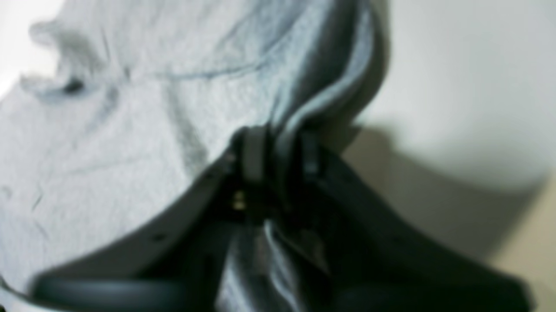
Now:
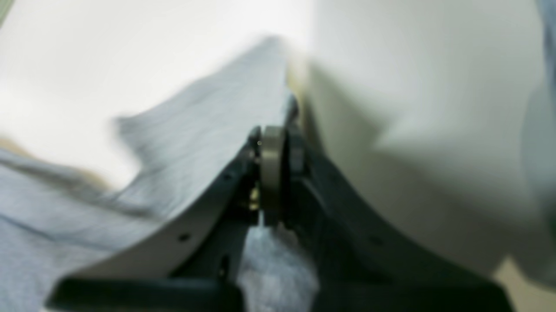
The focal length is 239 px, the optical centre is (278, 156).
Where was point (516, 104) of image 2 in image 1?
out of view
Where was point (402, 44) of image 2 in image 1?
out of view
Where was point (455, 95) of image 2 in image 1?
out of view
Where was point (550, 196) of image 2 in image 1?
out of view
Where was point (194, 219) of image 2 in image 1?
on the gripper
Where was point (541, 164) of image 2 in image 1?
out of view
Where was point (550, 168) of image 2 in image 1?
out of view
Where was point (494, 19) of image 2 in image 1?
out of view
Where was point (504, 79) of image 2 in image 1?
out of view
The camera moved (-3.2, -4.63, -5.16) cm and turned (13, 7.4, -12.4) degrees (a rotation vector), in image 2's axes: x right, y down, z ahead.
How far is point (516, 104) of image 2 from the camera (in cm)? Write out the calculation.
Same point in image 1: out of view, so can't triangulate
Estimated depth ≈ 14.8 cm
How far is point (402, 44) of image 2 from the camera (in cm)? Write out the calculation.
Same point in image 1: out of view, so can't triangulate
Estimated depth ≈ 17.5 cm
